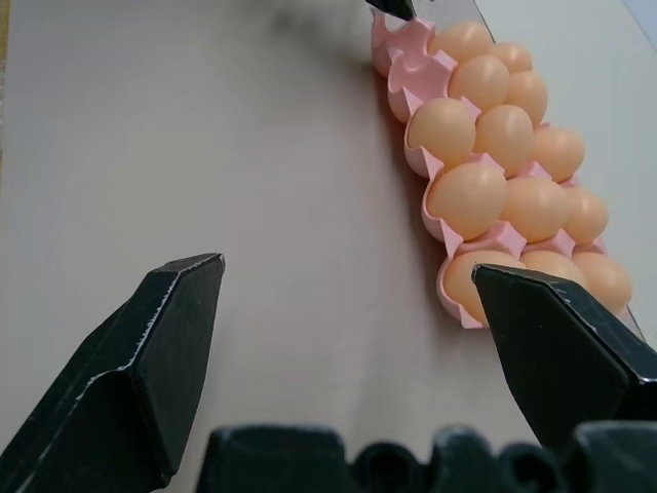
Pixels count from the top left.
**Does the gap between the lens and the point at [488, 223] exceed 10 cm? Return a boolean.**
true

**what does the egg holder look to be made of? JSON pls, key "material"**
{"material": "plastic"}

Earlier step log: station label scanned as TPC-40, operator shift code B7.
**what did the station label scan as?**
The station label scanned as TPC-40.

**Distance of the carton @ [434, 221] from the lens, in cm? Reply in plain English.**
Around 22.2 cm.

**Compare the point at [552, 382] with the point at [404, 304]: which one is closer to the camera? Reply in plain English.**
It's the point at [552, 382].

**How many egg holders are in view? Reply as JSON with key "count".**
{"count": 1}

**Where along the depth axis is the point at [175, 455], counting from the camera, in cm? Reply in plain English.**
Looks like 6.8 cm.

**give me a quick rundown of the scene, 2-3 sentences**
A pink egg carton holding rows of light-brown eggs sits on a plain pale grey surface at the upper right. Black gripper jaws come in from the lower left and lower right, with nothing held between them. The surface to the left of the carton is mostly clear.

